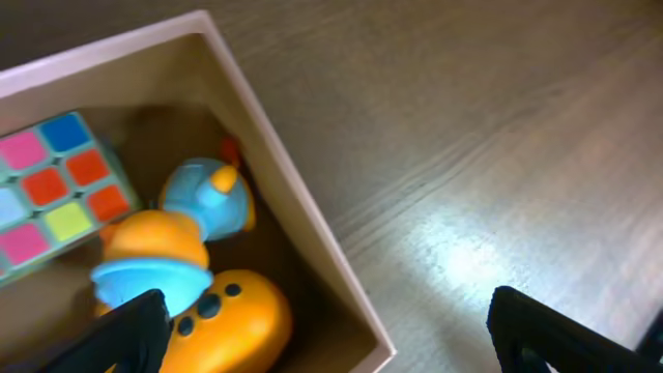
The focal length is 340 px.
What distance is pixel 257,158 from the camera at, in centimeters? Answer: I'd estimate 18.7 cm.
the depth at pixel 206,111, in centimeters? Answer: Depth: 23.5 cm.
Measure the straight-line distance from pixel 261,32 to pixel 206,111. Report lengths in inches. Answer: roughly 3.1 in
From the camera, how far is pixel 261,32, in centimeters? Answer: It's about 26.1 cm away.
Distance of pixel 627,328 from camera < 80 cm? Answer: Yes.
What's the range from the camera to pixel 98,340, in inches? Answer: Pixel 98,340 sits about 2.6 in away.
